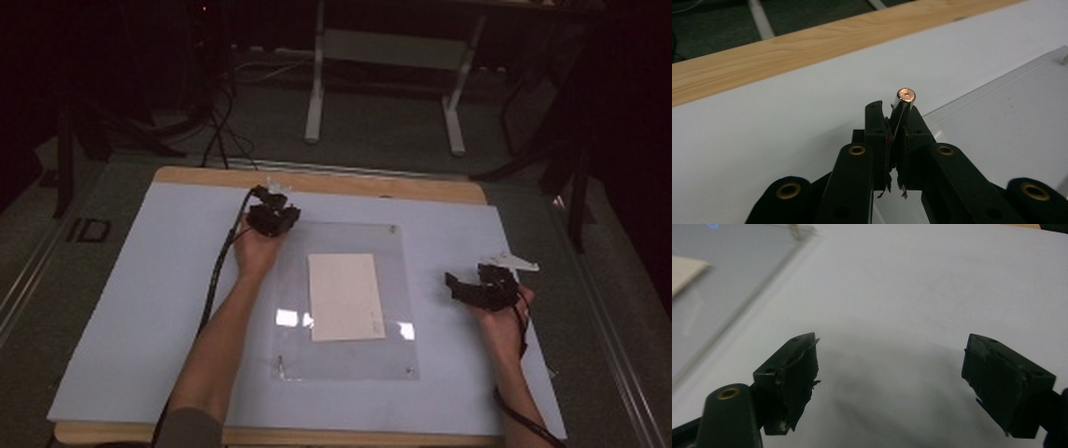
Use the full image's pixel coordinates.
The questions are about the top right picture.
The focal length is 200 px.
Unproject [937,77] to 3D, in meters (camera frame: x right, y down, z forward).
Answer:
(0.061, -0.032, 0.182)

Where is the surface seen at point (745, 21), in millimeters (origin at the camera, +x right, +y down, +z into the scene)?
(-779, -570, 1255)

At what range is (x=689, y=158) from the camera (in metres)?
0.127

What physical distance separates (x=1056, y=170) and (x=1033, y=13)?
223 mm

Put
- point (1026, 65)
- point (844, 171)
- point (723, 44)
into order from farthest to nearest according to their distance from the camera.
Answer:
point (723, 44), point (1026, 65), point (844, 171)

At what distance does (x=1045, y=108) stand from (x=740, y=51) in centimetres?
29.2

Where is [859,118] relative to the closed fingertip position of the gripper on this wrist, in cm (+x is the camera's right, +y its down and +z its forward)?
(-1.8, -0.3, 3.8)

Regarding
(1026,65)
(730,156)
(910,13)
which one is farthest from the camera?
(910,13)

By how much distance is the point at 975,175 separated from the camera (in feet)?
0.198

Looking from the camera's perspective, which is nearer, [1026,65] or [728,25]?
[1026,65]

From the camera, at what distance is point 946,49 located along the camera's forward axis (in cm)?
20.6

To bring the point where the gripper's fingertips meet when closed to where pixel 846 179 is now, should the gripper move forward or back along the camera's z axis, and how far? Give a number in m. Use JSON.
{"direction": "back", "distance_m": 0.054}

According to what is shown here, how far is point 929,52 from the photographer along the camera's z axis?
0.201 m

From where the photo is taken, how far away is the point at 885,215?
11.6cm

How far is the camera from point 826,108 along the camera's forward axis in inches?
6.12

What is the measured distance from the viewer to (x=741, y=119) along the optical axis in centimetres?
14.5

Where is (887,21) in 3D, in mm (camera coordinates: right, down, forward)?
(22, -118, 261)

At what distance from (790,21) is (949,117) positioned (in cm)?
140.3

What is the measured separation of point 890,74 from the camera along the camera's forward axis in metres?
0.180

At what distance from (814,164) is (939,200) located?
87 mm

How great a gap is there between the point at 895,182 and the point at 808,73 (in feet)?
0.385

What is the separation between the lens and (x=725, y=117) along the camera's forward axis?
0.476 feet

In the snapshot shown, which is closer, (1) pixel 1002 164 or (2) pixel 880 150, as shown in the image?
(2) pixel 880 150

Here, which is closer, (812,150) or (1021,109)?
(812,150)

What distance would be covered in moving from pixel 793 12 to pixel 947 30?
140.0 cm

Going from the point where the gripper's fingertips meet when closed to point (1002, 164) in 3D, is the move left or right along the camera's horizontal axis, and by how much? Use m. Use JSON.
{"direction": "right", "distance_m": 0.081}

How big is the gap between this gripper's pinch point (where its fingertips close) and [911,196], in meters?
0.043
